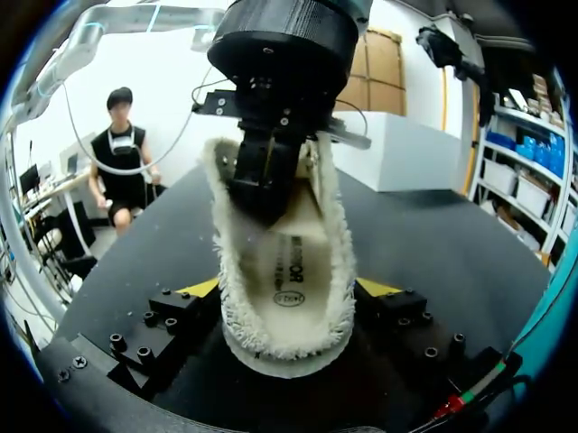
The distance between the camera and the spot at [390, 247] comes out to 0.176 m.
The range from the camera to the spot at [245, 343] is 0.069 m.
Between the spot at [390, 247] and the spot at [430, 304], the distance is 0.078 m.
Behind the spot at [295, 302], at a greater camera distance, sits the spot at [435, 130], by 0.186 m.
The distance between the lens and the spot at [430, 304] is 0.107 m.
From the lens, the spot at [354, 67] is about 1.079 m away.
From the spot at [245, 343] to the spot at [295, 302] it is 0.039 m.
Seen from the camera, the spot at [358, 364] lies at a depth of 0.077 m.
